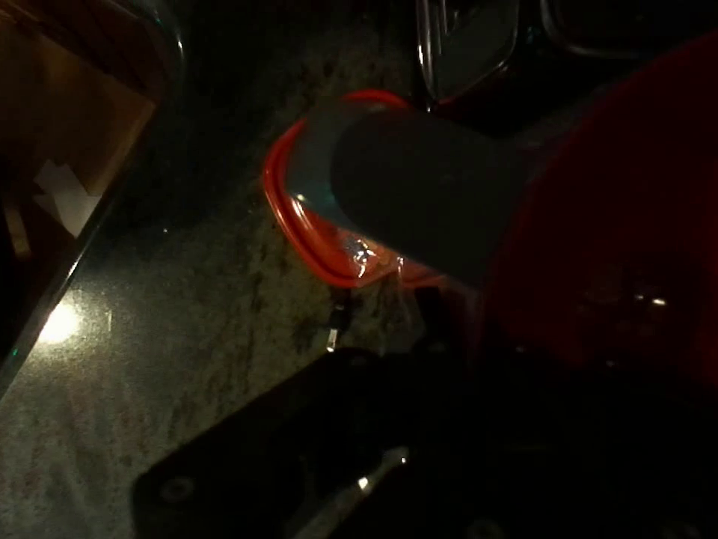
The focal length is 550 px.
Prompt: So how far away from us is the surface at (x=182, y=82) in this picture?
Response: Around 46.4 cm

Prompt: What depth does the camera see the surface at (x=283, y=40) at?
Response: Around 48.1 cm

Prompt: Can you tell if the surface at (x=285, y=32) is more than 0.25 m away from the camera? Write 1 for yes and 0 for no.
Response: 1

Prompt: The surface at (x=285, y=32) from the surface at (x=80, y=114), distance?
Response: Around 98.1 cm

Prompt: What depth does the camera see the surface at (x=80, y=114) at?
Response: Around 125.7 cm

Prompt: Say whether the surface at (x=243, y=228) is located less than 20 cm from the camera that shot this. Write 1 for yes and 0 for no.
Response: 0

